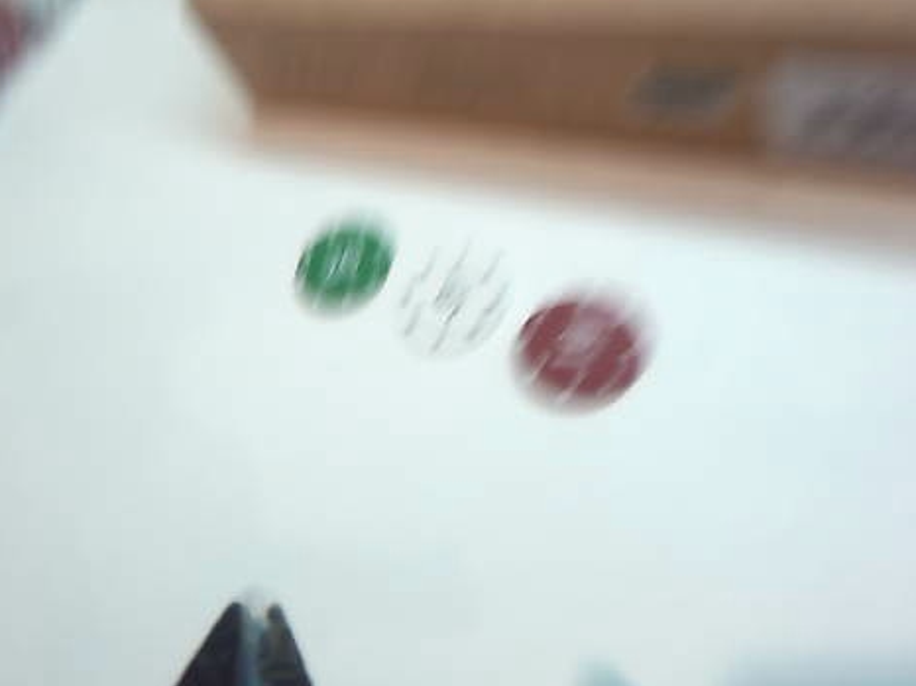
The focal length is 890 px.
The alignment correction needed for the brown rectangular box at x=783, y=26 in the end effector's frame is 4.9 inches right and 0.3 inches up.
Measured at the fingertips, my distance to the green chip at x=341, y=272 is 9.7 inches.
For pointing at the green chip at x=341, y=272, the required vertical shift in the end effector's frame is down.
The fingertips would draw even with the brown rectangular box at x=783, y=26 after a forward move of 7.0 inches.
